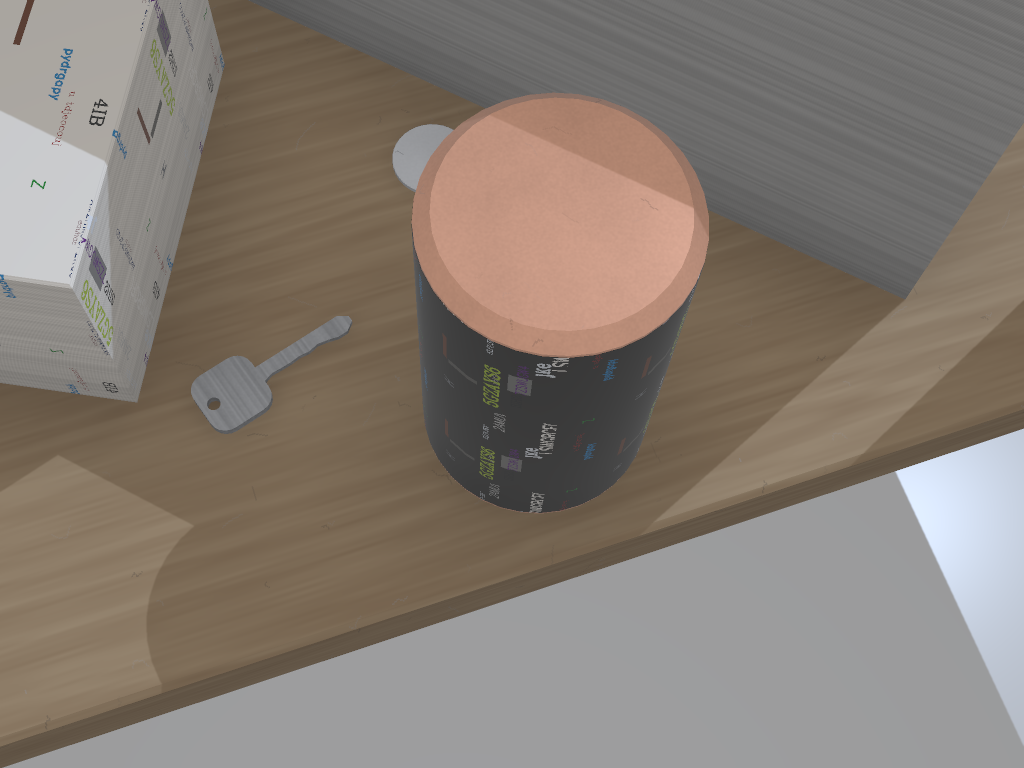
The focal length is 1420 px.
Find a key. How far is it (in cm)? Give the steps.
Location: (250, 381)
Endpoints: (203, 412), (350, 319)
Size in pixels = sqrt((350 - 203)**2 + (412 - 319)**2) = 174 px
Actual size ~ 5.2 cm
Depth = focal length * actual size / size in pixels = 1420 * 5.2 / 174 = 42.4 cm
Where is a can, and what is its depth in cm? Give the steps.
Location: (551, 293)
Endpoints: (413, 255), (675, 346)
Size in pixels = sqrt((675 - 413)**2 + (346 - 255)**2) = 277 px
Actual size ~ 6.5 cm
Depth = focal length * actual size / size in pixels = 1420 * 6.5 / 277 = 33.3 cm
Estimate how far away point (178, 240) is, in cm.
44.0
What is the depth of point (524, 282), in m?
0.30
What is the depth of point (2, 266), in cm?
35.0
